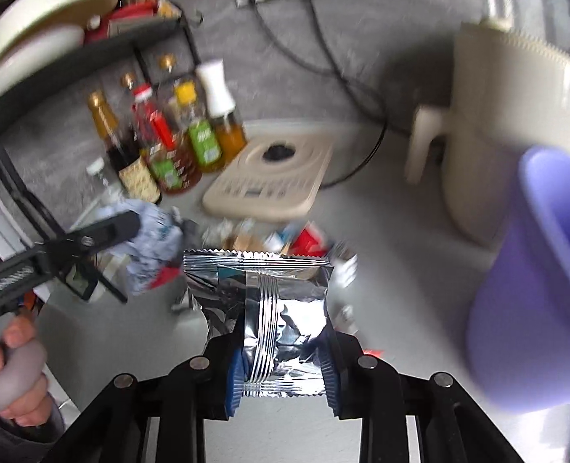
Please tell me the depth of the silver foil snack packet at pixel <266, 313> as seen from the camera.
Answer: 9.5 cm
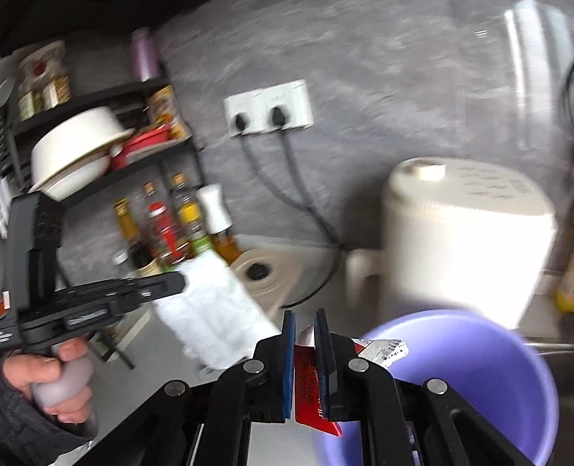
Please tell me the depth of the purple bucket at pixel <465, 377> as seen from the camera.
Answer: 19.0 cm
